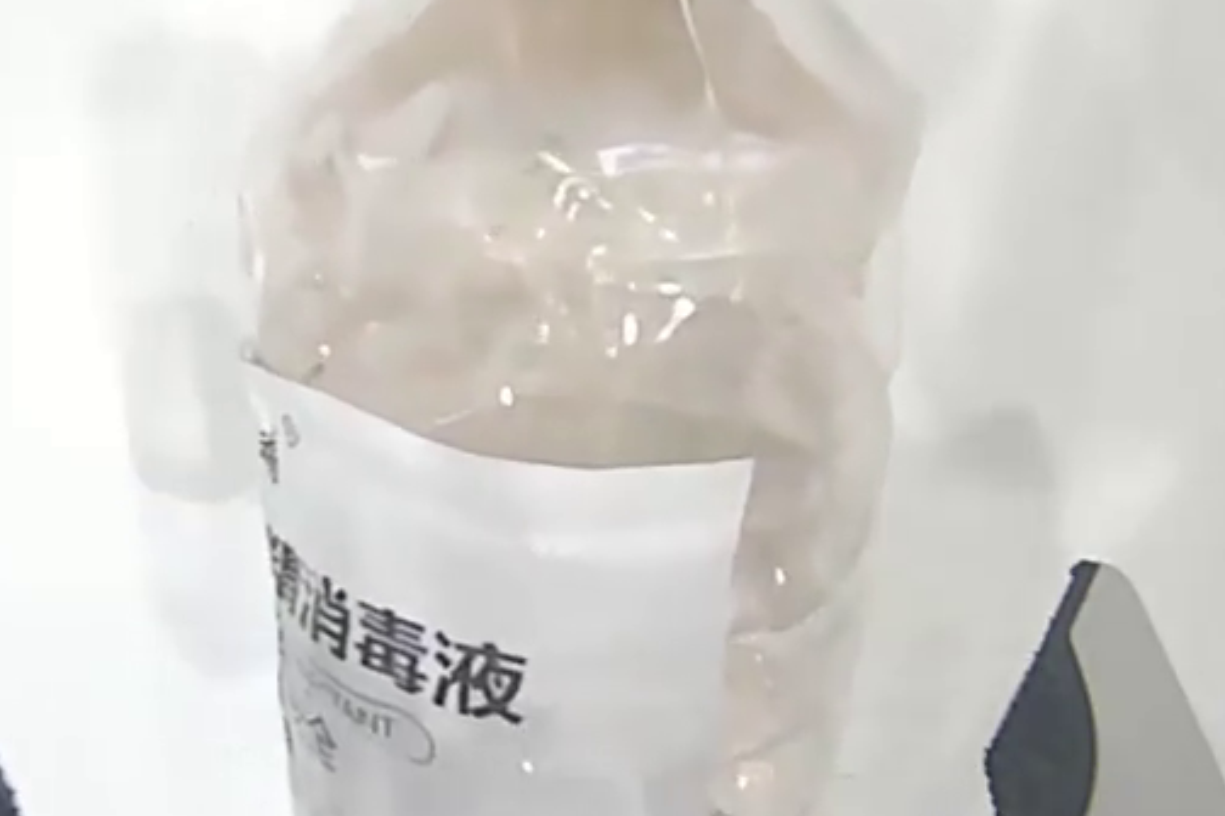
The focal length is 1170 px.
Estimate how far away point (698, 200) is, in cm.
8.1
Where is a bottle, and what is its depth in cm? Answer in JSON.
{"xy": [577, 197], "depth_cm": 8.1}
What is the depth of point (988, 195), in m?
0.140
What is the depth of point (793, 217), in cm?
8.3
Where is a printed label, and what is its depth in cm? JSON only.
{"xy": [501, 642], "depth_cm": 9.4}
